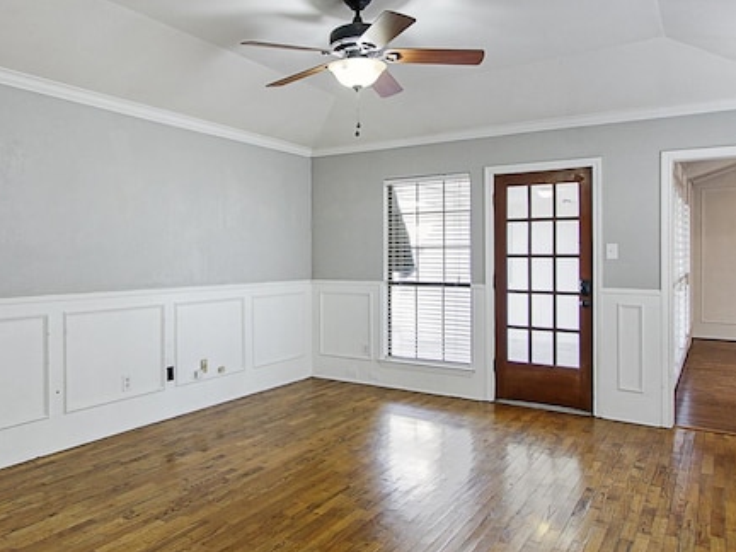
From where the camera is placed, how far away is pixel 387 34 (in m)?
2.94

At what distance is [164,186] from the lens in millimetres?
4898

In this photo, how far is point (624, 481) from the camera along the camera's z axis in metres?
3.93

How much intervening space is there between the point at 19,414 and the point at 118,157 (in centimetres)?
195

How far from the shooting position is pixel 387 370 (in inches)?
248

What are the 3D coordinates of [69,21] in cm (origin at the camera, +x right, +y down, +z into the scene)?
(-178, -151, 338)

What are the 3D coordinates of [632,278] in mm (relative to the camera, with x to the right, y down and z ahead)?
(2115, 5, 5155)

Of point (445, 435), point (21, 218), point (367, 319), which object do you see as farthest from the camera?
point (367, 319)

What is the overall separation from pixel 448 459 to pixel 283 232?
3.01 meters

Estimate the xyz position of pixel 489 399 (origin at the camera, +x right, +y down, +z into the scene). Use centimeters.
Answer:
(109, 111, 578)

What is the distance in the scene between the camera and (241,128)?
5559mm

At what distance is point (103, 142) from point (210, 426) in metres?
2.34

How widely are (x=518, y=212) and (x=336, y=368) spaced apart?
98.4 inches

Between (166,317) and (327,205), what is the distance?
7.71 ft

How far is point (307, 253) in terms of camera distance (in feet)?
21.9

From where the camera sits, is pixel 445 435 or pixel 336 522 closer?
pixel 336 522

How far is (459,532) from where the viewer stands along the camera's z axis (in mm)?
3166

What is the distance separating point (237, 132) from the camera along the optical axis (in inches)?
220

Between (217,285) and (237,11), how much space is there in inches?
105

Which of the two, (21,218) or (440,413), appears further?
(440,413)

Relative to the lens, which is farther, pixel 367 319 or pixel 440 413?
pixel 367 319

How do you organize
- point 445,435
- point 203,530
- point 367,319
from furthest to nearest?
1. point 367,319
2. point 445,435
3. point 203,530

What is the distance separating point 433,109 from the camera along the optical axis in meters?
5.50
